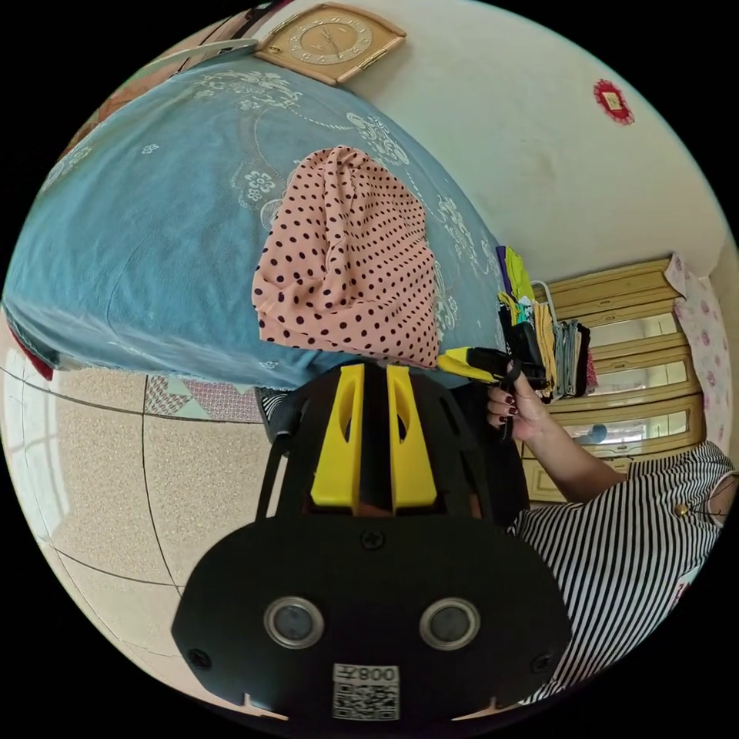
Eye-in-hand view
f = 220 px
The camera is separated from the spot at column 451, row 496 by 2.4 in.
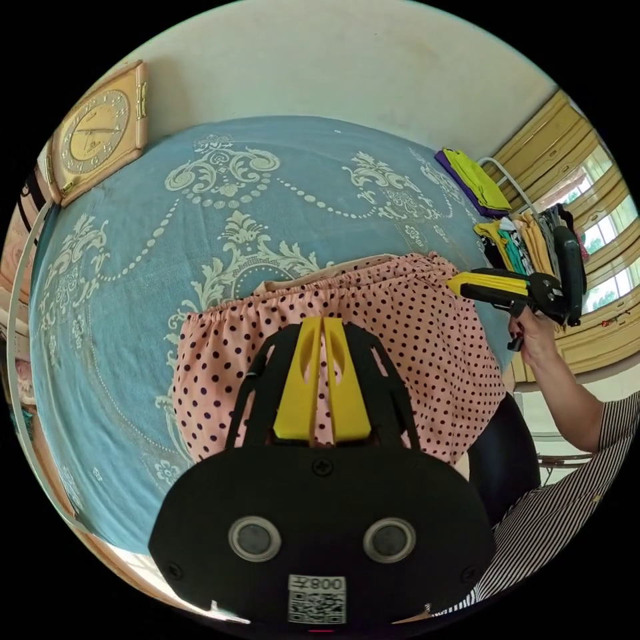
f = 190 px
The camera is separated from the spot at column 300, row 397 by 2.9 in.
